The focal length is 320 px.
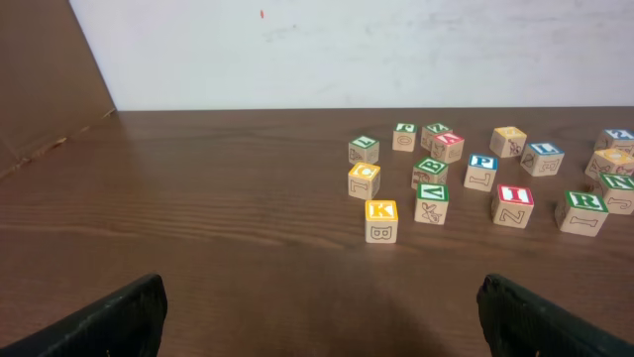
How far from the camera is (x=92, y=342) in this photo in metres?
0.07

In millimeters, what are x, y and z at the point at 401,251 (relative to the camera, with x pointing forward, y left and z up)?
(307, -78, -69)

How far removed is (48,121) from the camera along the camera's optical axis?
1.775ft

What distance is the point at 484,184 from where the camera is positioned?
368 mm

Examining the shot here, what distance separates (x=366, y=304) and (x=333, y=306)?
0.088 feet

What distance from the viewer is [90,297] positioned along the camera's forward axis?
285 mm

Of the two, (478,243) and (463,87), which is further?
(463,87)

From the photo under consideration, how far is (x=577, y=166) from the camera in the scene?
1.318ft

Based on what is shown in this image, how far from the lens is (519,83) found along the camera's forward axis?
21.26 inches

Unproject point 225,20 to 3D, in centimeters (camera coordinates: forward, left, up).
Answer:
(55.1, 16.2, 27.3)

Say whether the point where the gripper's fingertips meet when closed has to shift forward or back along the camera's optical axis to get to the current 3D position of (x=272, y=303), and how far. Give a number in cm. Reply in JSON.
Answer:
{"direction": "forward", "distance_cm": 17.3}

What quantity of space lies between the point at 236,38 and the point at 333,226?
0.41 meters

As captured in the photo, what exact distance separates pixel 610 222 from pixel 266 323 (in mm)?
346

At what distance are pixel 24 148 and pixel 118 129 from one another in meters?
0.14

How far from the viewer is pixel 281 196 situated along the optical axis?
1.280 ft

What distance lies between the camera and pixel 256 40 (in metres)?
0.56

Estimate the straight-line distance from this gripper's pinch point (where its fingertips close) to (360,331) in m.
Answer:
0.17

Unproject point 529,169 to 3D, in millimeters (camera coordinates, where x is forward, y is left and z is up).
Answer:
(393, -258, 12)

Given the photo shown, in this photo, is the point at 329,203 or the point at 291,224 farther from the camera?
the point at 329,203

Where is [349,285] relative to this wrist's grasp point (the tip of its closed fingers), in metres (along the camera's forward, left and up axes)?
(0.183, -0.027, -0.058)

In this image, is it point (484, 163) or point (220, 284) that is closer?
point (220, 284)

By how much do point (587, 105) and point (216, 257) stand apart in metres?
0.64

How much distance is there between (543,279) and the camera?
10.61 inches

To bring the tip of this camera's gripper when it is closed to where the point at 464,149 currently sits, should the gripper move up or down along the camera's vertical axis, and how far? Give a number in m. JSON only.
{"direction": "up", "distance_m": 0.076}

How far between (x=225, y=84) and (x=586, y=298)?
603mm

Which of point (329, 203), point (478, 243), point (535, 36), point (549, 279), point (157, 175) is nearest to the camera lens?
point (549, 279)

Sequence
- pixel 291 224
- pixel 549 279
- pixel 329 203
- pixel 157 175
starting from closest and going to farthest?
pixel 549 279, pixel 291 224, pixel 329 203, pixel 157 175
